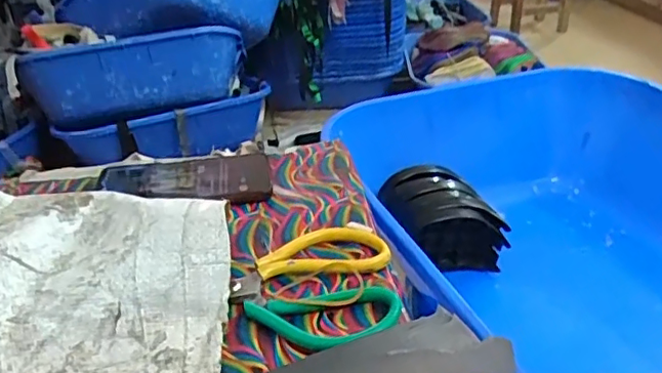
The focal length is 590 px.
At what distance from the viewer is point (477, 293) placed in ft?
2.529

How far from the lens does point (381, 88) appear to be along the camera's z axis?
250.1cm

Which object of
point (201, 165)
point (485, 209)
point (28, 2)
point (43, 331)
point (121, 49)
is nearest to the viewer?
point (43, 331)

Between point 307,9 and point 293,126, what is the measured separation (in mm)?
442

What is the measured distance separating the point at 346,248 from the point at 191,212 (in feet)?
0.413

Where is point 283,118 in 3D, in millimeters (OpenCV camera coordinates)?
(-187, -267, 2313)

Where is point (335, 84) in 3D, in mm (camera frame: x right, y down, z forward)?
(18, -402, 2326)

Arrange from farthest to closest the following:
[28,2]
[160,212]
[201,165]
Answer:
[28,2]
[201,165]
[160,212]

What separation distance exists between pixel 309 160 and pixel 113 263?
23.9 centimetres

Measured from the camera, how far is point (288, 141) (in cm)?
230.1

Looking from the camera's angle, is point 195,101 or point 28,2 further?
point 28,2

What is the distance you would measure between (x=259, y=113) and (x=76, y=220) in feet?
4.533

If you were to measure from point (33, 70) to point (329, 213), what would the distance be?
4.314 ft

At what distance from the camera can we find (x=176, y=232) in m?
0.430

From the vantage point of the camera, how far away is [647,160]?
0.865 meters

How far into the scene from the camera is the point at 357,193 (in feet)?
1.792

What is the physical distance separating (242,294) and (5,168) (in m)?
1.445

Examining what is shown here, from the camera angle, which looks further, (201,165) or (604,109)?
(604,109)

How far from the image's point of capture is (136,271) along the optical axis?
1.364 ft

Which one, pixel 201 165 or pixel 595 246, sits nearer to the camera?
pixel 201 165

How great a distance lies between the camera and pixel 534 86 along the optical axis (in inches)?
36.29

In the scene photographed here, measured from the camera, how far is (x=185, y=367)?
380mm

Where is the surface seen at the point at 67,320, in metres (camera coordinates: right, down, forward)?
(-0.181, 0.092, 0.405)
